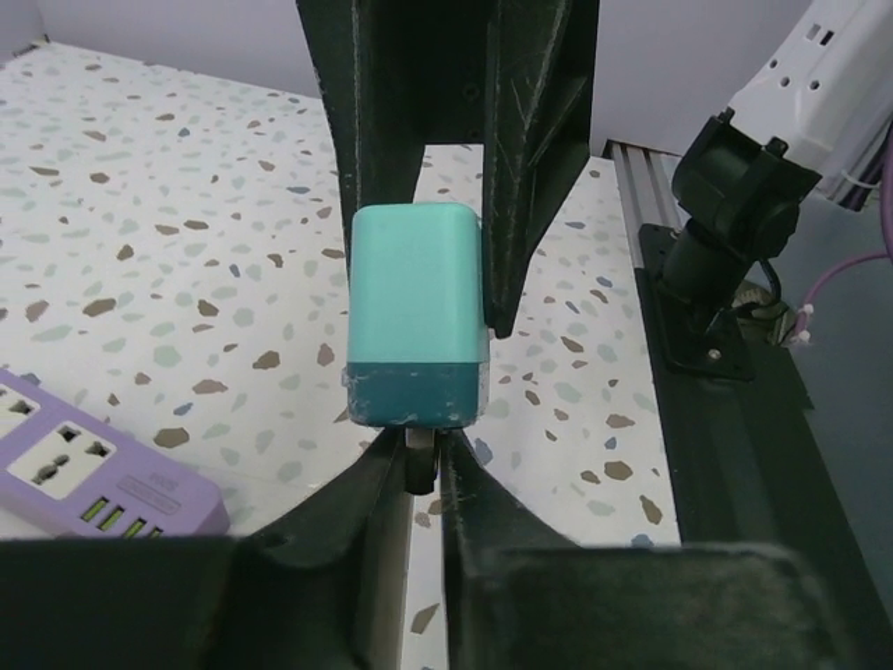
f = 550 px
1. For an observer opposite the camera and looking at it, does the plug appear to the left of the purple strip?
Yes
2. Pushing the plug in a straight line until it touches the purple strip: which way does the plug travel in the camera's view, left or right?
Left
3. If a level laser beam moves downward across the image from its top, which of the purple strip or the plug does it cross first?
The plug
